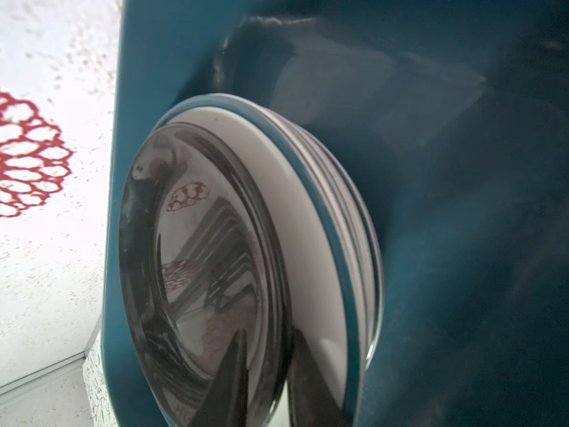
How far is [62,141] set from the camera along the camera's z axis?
8.18 inches

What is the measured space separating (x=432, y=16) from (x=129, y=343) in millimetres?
325

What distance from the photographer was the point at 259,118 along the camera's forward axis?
8.6cm

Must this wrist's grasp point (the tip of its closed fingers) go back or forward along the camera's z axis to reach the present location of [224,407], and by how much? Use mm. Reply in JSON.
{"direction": "back", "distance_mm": 36}

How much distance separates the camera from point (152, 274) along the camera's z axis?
14.1 cm

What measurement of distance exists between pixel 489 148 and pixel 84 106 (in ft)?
0.93

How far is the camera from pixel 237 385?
0.221 feet

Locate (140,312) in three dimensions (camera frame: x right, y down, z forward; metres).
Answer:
(-0.090, 0.057, 0.144)

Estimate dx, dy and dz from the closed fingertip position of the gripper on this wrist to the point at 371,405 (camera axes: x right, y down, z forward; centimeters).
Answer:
(5.5, 5.1, 4.3)

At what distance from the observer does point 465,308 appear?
11.0 centimetres

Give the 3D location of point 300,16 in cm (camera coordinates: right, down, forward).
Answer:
(0.9, -10.2, 13.1)

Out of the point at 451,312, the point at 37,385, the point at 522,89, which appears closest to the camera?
the point at 522,89

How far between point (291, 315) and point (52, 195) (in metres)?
0.31

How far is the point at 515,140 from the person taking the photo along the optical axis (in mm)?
95

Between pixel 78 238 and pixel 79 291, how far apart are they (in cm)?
17.4

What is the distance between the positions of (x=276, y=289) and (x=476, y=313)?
3.55 inches

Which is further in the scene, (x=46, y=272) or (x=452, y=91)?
(x=46, y=272)

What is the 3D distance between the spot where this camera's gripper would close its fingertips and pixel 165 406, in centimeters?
8.6

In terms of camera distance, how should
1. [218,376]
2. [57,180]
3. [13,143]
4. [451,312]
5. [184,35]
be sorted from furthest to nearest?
[57,180] > [13,143] > [184,35] > [451,312] > [218,376]

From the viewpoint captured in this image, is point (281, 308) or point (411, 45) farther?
point (411, 45)

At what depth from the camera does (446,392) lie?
0.12 metres

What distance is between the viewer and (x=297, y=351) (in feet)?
0.26

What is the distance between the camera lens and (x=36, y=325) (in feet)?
1.40

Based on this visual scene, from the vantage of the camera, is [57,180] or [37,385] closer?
[57,180]

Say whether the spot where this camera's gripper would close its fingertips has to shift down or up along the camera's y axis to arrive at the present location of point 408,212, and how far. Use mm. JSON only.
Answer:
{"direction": "up", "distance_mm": 49}

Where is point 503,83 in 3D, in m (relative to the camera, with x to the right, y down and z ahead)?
(0.082, -0.046, 0.094)

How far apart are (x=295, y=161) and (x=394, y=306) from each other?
9.5 cm
